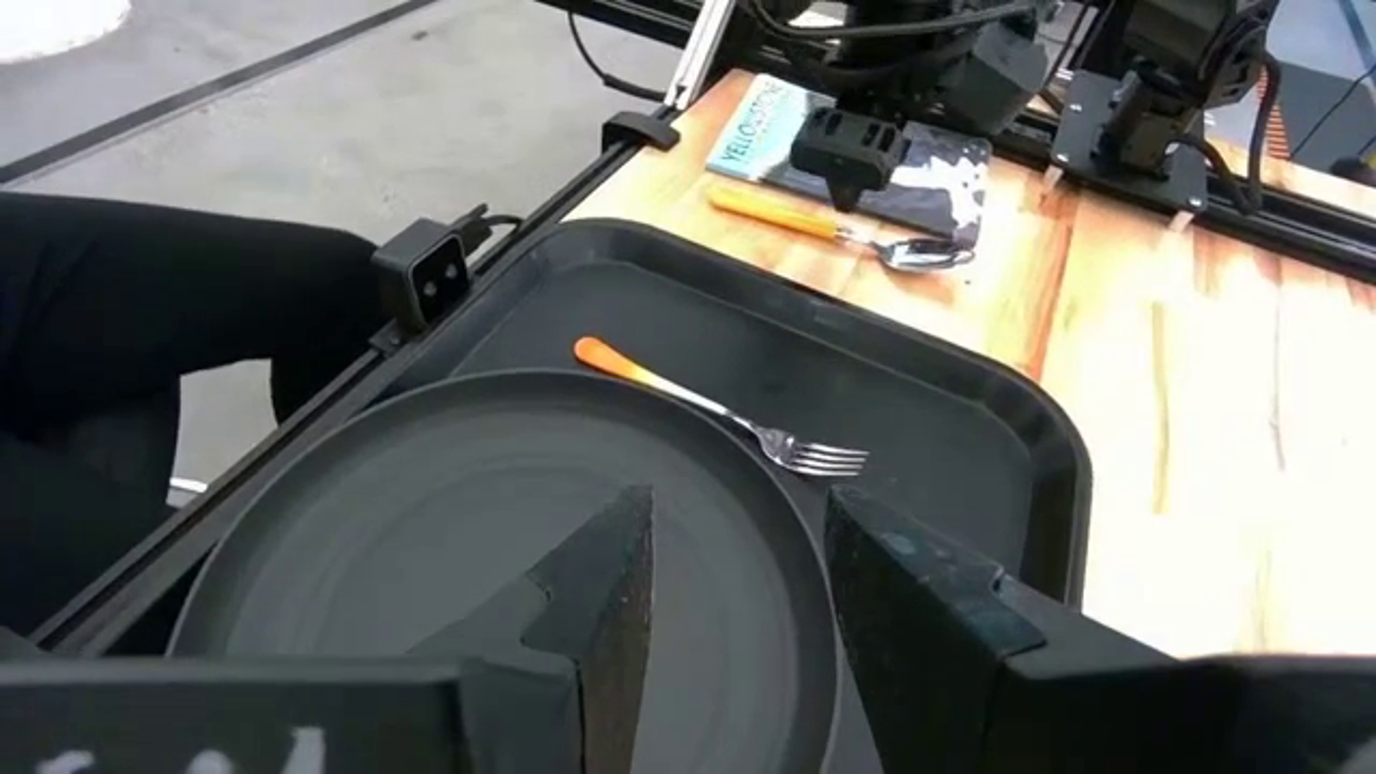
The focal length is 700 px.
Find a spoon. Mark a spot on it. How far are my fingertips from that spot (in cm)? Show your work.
Where the fingertips would meet: at (751, 508), depth ≈ 10.9 cm
Spoon: at (925, 254), depth ≈ 49.4 cm
Ahead = object depth − fingertip depth = 49.4 − 10.9 = 38.5 cm
Right of the fingertips ≈ 16.2 cm
Down from the fingertips ≈ -11.5 cm
Straight-line distance = √(ahead² + right² + down²) = √(38.5² + 16.2² + (-11.5)²) = 43.3 cm
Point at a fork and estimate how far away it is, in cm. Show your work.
Pixel: (820, 461)
Opposite edges: (577, 355), (859, 474)
Apparent span = √((859 − 577)² + (474 − 355)²) = 306 px
Real span ≈ 17.0 cm
Distance = focal length × real span / apparent span = 700 × 17.0 / 306 = 38.9 cm
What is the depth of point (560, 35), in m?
2.386
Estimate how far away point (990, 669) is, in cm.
6.1
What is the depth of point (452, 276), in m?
0.405
